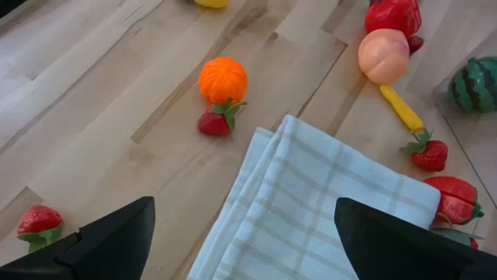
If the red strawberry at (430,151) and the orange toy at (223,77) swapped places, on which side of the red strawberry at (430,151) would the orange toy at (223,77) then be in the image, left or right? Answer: right
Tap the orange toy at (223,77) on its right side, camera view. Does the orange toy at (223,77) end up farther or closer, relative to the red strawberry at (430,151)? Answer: farther
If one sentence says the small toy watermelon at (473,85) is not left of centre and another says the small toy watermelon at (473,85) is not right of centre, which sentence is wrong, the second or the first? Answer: the second
